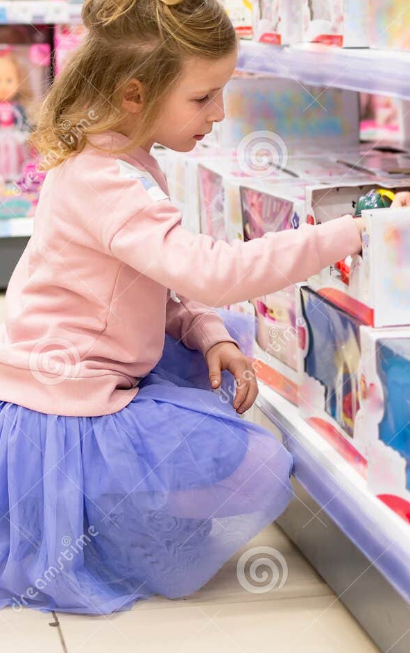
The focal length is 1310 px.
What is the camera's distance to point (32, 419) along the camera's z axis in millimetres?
1715

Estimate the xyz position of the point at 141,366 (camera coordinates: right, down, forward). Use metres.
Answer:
(-0.09, 0.05, 1.77)

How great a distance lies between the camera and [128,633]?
165cm

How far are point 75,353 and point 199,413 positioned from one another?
7.1 inches

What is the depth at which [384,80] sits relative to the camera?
1657 millimetres

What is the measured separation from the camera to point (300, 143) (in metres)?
2.47

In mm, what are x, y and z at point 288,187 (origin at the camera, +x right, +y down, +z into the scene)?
(125, -210, 1973)

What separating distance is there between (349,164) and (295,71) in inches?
6.8

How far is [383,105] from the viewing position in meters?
2.70

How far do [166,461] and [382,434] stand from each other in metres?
0.29

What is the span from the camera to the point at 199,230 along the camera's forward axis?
8.23 feet

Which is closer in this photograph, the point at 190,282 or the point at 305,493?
the point at 190,282

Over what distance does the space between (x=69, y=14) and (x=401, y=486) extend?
2430mm

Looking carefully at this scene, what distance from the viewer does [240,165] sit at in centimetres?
234

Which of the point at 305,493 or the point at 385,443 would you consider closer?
the point at 385,443

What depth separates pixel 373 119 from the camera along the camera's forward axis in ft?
9.06

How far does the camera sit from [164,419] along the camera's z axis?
1.70m

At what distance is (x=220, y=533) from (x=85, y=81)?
24.5 inches

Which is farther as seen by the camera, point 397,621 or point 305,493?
point 305,493

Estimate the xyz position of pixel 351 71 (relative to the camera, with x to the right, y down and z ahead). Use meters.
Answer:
(0.20, -0.35, 1.79)

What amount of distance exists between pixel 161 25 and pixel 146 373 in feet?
1.56
